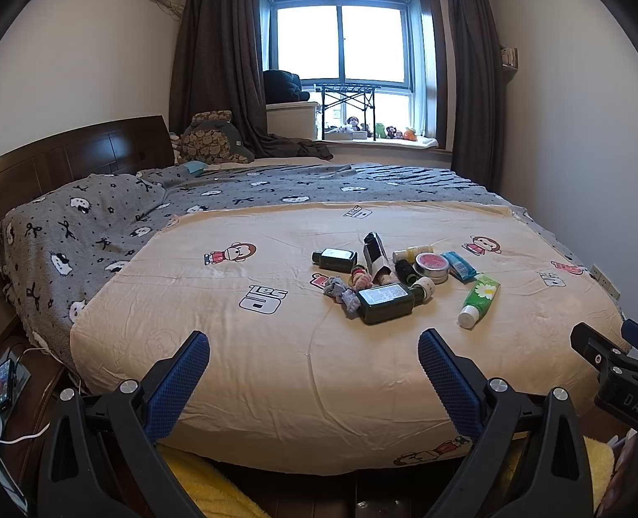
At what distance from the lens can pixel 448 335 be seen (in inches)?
12.15

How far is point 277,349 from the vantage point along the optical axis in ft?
1.011

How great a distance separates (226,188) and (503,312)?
42.25 inches

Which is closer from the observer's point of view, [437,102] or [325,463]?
[325,463]

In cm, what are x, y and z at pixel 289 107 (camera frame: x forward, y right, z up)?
(164.1, -21.3, 111.9)

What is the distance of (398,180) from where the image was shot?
1.104m

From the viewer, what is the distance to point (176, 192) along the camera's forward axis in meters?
1.032

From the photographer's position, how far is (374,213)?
2.321 feet

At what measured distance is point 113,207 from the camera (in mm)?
701

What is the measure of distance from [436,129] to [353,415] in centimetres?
201.8

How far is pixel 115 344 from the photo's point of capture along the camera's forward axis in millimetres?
293

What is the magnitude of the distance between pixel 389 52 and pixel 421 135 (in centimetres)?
104.9

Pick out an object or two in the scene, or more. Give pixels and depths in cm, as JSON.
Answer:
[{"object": "dark green bottle", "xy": [385, 302], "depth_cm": 33.8}, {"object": "beige cartoon blanket", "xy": [232, 350], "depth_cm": 30.4}, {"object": "green tube", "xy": [480, 299], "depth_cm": 34.9}, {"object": "black-and-white carton", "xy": [374, 251], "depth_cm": 46.2}, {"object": "round tin", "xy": [431, 267], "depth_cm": 41.3}, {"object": "blue packet", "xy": [459, 266], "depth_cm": 42.2}]

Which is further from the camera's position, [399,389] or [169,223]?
[169,223]

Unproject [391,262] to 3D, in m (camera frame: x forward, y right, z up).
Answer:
(0.479, 0.138, -0.007)

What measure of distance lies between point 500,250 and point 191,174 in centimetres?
145.9

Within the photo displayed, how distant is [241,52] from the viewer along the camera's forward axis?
4.225 ft

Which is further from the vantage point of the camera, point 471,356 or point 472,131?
point 472,131
